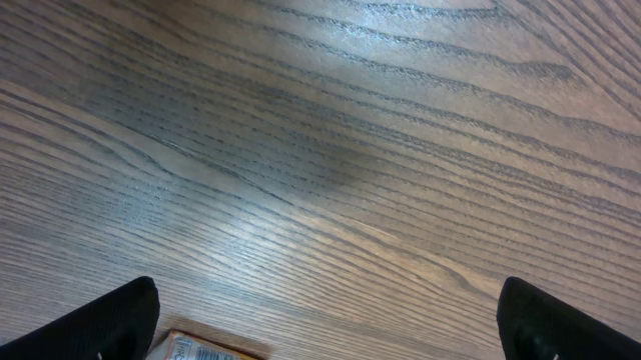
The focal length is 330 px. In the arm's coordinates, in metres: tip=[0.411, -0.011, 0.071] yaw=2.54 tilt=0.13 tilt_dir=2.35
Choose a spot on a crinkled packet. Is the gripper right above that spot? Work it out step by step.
Crinkled packet: pixel (183, 346)
Going straight down, the gripper lands at: (300, 176)
Error right in the picture ≈ -0.078 m
Error up in the picture ≈ -0.116 m
Picture right, in the arm's axes = (cos(yaw), sin(yaw)) = (cos(2.54), sin(2.54)) = (-0.824, 0.566)
Picture up, in the arm's axes = (-sin(yaw), cos(yaw)) = (-0.566, -0.824)
Move = error right × picture right + error up × picture up = -0.078 × (-0.824, 0.566) + (-0.116) × (-0.566, -0.824) = (0.130, 0.051) m
New position = tip + move = (0.411, -0.011) + (0.130, 0.051) = (0.541, 0.040) m
Length of the move = √(0.130² + 0.051²) = 0.140 m
Lined up (within 0.02 m)? 0.140 ≥ 0.02, so no
